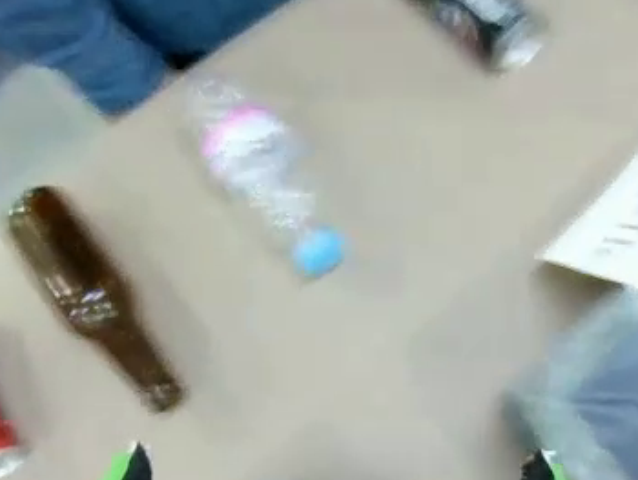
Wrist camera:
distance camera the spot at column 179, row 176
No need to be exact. about 501 mm
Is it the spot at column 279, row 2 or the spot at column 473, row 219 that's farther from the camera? the spot at column 279, row 2
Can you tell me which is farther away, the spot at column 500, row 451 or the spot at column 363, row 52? the spot at column 363, row 52
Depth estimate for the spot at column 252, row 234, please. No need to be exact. about 475 mm
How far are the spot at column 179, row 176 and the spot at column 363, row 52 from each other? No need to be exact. about 176 mm
